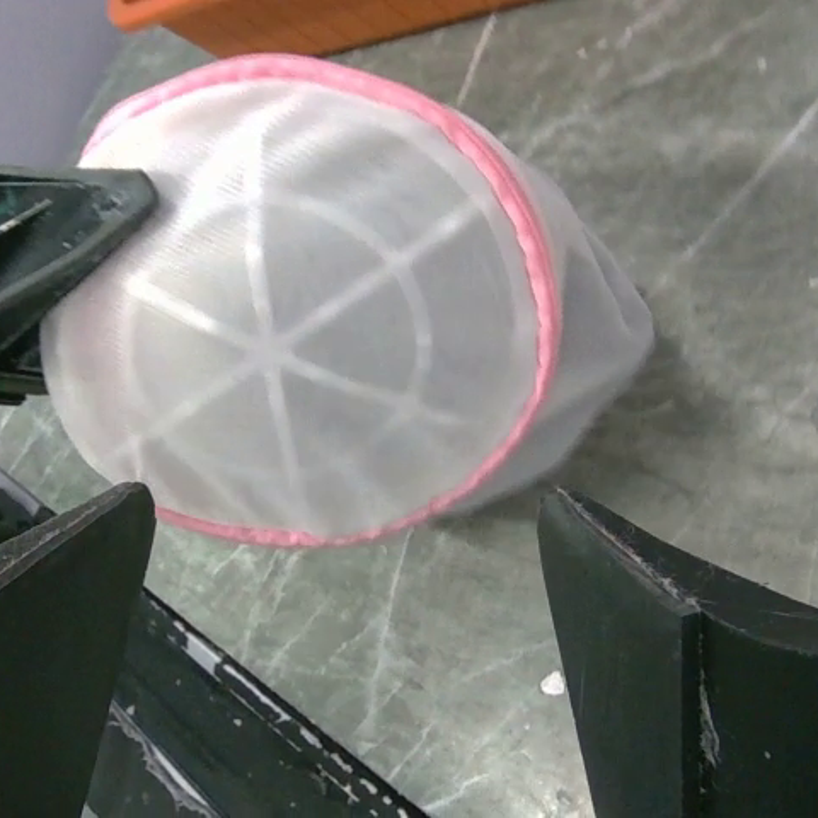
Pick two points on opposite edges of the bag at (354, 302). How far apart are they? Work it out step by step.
Physical size ≈ 14.2 cm
Opposite edges: (299, 544), (404, 87)
Apparent size = √((404 - 299)² + (544 - 87)²) = 469 px
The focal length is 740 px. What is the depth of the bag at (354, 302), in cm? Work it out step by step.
Distance from the camera = focal length · physical size / apparent size = 740 · 14.2 / 469 = 22.4 cm
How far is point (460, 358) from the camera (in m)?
0.21
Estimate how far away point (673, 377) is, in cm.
29.7
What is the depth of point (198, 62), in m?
0.64
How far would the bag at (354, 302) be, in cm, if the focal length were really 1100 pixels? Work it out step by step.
Distance from the camera = focal length · physical size / apparent size = 1100 · 14.2 / 469 = 33.3 cm
